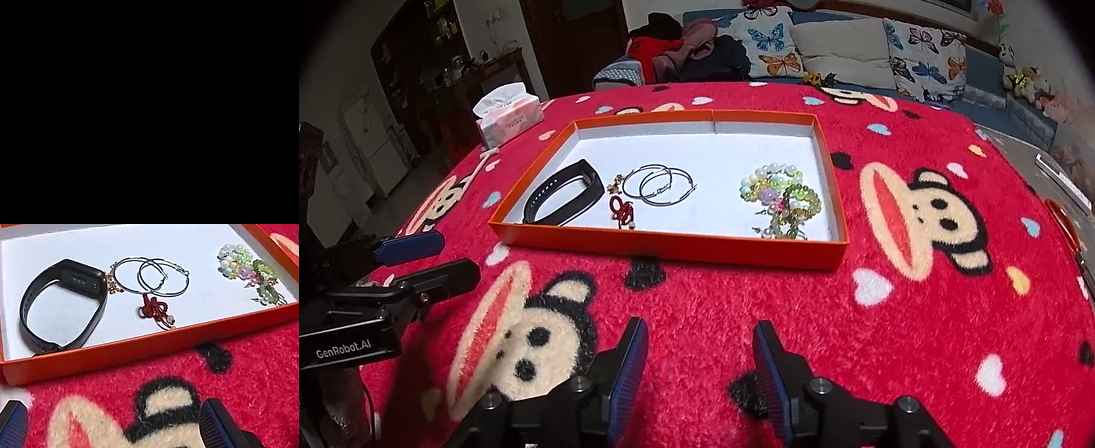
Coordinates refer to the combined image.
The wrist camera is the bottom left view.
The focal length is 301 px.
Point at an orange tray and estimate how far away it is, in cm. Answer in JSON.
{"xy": [162, 348], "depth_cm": 21.9}
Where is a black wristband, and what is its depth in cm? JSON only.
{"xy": [61, 304], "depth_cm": 25.4}
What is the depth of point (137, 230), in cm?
34.0
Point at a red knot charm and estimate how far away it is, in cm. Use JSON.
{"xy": [156, 313], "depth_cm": 25.4}
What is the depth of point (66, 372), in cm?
20.5
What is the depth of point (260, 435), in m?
0.183
